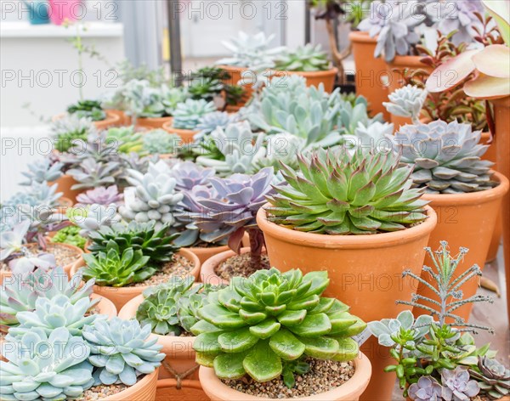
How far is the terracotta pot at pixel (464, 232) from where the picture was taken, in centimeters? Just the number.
101
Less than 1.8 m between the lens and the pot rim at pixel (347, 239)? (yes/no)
Yes.
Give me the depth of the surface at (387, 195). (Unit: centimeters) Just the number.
90
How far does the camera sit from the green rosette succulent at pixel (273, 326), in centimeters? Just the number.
81
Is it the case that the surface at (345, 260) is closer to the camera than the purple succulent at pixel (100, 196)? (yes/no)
Yes.
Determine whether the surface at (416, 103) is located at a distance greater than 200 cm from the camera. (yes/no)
No.
